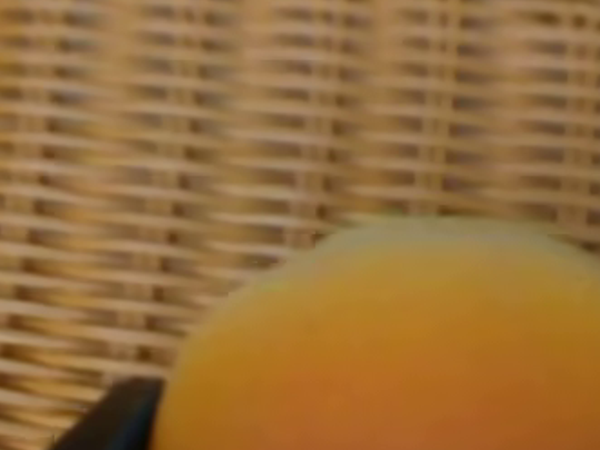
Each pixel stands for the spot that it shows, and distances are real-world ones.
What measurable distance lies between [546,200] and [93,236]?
0.086m

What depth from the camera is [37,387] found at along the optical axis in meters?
0.207

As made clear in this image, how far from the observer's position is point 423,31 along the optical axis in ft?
0.690

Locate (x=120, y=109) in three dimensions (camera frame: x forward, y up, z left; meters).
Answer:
(0.216, 0.022, 0.035)

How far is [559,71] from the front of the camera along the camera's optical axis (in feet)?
0.683

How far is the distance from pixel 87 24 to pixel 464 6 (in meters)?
0.074

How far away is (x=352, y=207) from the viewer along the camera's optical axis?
20.8cm

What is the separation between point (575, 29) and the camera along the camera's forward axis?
0.208 m

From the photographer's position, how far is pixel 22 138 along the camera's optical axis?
21.5cm

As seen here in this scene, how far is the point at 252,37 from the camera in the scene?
0.706 ft

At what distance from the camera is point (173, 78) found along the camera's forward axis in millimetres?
216

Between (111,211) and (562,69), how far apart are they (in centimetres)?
9.1

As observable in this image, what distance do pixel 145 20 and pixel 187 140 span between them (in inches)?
1.00

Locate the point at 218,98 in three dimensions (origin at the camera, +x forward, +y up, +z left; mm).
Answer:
(215, 25, 16)

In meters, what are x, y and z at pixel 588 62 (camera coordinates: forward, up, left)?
(0.208, 0.031, -0.056)

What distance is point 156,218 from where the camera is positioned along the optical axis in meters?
0.212
